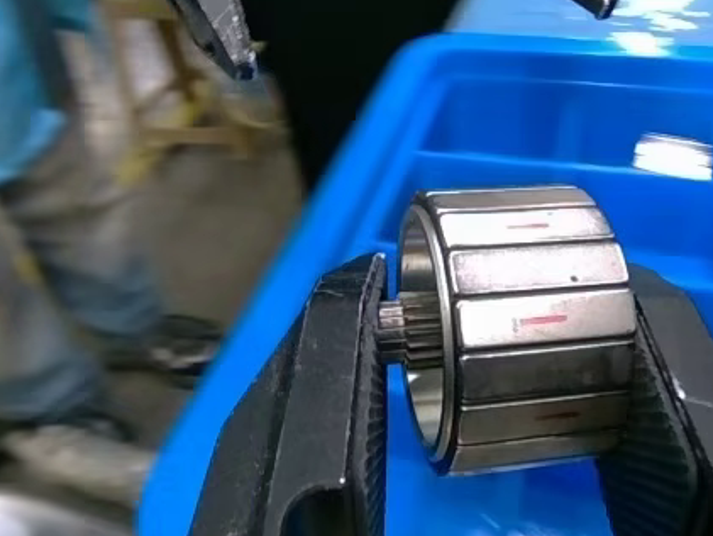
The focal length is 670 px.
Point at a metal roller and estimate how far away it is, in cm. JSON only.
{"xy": [508, 324], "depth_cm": 7.5}
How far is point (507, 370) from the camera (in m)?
0.074
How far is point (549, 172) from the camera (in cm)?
21.9
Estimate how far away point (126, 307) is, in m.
1.058
